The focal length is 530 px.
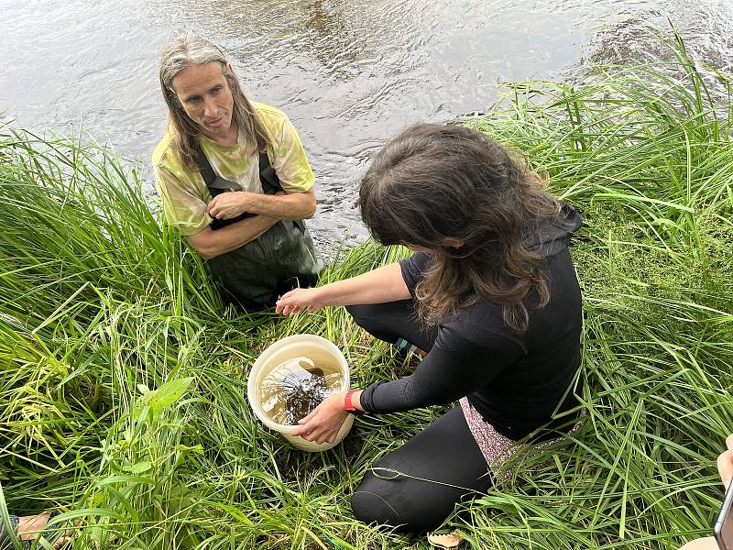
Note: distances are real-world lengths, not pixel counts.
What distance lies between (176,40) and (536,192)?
149cm

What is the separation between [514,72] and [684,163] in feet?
6.41

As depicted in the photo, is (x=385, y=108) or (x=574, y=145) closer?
(x=574, y=145)

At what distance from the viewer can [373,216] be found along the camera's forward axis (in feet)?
4.60

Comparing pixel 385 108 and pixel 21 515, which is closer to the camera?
pixel 21 515

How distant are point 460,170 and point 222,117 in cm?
121

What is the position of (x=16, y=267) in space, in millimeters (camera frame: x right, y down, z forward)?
(-1554, -35, 2365)

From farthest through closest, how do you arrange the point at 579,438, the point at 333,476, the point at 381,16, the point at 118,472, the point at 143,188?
the point at 381,16
the point at 143,188
the point at 333,476
the point at 579,438
the point at 118,472

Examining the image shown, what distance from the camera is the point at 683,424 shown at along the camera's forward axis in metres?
1.67

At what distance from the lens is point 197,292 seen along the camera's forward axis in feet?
8.25

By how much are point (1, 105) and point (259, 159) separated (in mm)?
3145

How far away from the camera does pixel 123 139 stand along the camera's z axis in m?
3.89

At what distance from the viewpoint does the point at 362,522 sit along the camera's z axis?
1.91m

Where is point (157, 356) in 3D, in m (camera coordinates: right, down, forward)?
(-0.85, 0.33, 2.16)

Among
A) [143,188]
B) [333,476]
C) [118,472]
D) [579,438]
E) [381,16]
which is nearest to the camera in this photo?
[118,472]

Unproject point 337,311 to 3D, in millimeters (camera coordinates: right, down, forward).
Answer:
(-140, 176, 2594)

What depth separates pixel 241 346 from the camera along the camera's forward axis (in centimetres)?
256

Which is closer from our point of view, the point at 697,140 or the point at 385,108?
the point at 697,140

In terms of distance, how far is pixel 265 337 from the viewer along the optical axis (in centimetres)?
261

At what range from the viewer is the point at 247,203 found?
2.27 meters

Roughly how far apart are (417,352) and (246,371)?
30.8 inches

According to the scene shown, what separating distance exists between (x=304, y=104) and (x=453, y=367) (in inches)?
117

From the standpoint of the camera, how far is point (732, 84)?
325 centimetres
